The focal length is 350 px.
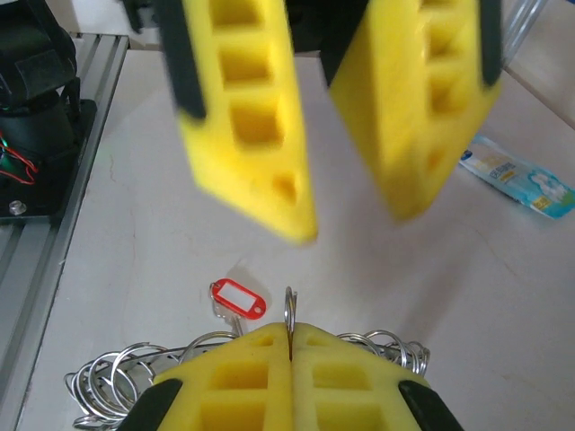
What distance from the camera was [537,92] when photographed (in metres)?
0.66

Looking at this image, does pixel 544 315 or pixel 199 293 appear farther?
pixel 544 315

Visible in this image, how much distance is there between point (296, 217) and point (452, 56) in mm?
55

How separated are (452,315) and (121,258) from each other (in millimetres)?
295

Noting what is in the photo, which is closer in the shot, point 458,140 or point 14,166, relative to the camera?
point 458,140

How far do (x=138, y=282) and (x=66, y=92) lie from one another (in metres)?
0.24

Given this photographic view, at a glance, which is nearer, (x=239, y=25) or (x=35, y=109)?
(x=239, y=25)

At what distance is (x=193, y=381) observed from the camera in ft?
0.21

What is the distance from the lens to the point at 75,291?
0.28m

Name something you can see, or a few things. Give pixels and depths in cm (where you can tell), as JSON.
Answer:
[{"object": "red plastic key tag", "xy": [238, 298], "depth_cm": 29.1}, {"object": "silvery metal keyring", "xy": [289, 307]}]

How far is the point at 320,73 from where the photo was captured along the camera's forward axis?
1.937 feet

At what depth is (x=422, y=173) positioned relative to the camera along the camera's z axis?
0.08m

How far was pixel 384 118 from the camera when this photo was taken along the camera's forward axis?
9.4 centimetres

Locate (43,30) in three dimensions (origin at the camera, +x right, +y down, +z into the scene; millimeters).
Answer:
(-197, -151, 285)

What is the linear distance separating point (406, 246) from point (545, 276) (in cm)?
14.3

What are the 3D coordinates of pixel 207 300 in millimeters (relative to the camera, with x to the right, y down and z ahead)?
(-64, 70, 292)

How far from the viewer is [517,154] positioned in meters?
0.49

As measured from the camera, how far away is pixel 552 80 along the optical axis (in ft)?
2.08
